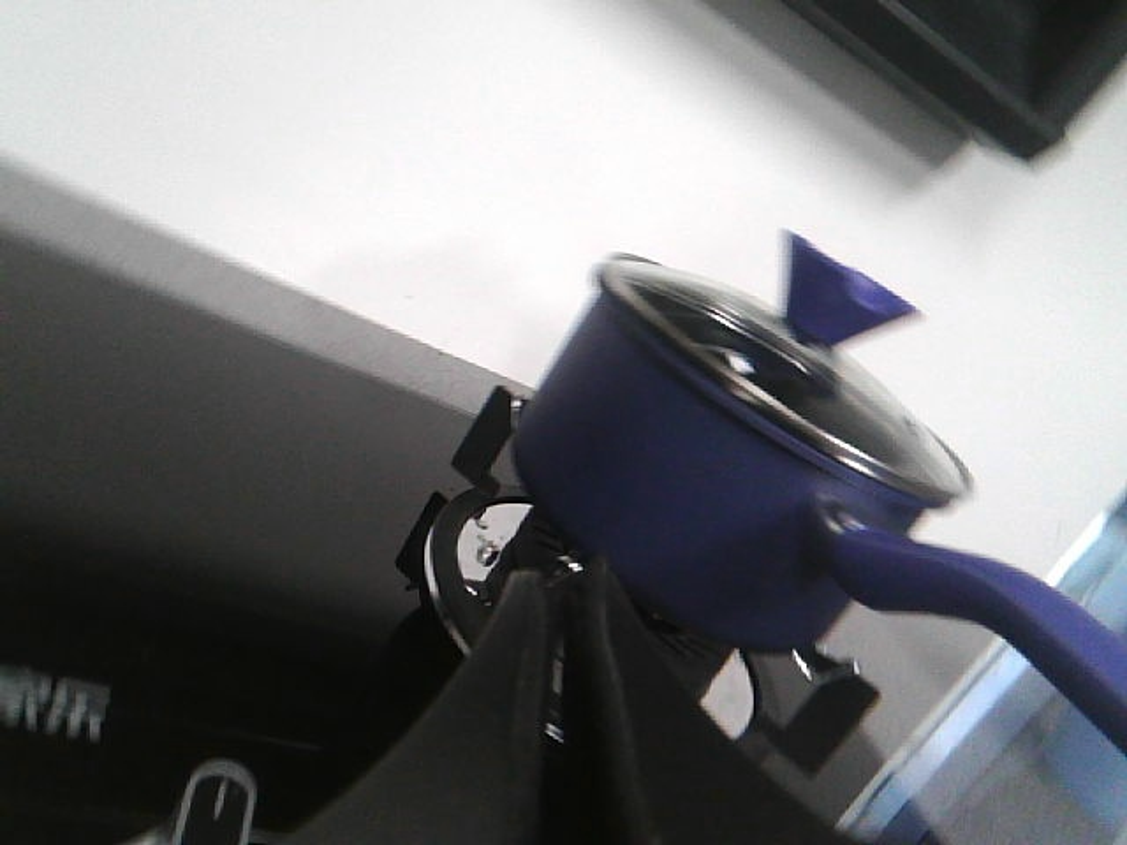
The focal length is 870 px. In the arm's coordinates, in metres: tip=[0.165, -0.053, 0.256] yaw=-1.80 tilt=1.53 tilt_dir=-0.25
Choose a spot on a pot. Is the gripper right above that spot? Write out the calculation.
Pot: pixel (703, 477)
Spot straight below the gripper: below the picture
Offset right in the picture ≈ 0.074 m
Offset up in the picture ≈ 0.162 m
Picture right, in the arm's axes = (cos(yaw), sin(yaw)) = (cos(-1.80), sin(-1.80)) = (-0.227, -0.974)
Picture up, in the arm's axes = (-sin(yaw), cos(yaw)) = (0.974, -0.227)
Move = offset right × picture right + offset up × picture up = 0.074 × (-0.227, -0.974) + 0.162 × (0.974, -0.227) = (0.141, -0.109) m
New position = tip + move = (0.165, -0.053) + (0.141, -0.109) = (0.306, -0.162) m
Distance to move = √(0.141² + (-0.109)²) = 0.178 m
Lined up (within 0.02 m)? 0.178 ≥ 0.02, so no
